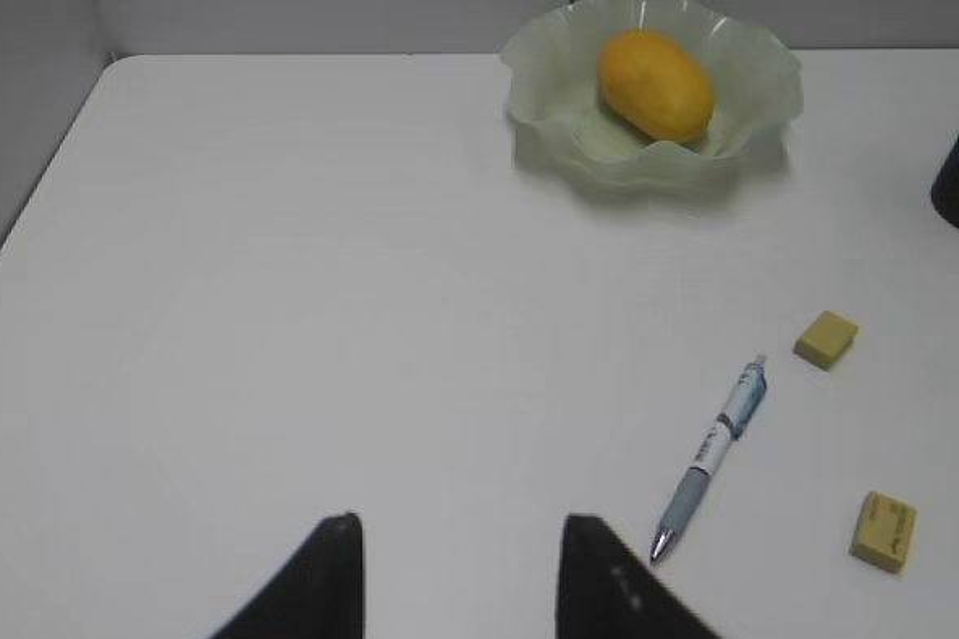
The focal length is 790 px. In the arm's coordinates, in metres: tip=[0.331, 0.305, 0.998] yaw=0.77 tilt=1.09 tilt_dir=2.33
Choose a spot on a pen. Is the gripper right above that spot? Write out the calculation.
Pen: at (710, 457)
Spot straight below the gripper: below the picture
Error right in the picture ≈ 0.137 m
Error up in the picture ≈ 0.175 m
Picture right, in the arm's axes = (cos(yaw), sin(yaw)) = (cos(0.77), sin(0.77)) = (0.718, 0.696)
Picture up, in the arm's axes = (-sin(yaw), cos(yaw)) = (-0.696, 0.718)
Move = error right × picture right + error up × picture up = 0.137 × (0.718, 0.696) + 0.175 × (-0.696, 0.718) = (-0.023, 0.221) m
New position = tip + move = (0.331, 0.305) + (-0.023, 0.221) = (0.308, 0.526) m
Length of the move = √((-0.023)² + 0.221²) = 0.222 m
Lined up (within 0.02 m)? 0.222 ≥ 0.02, so no
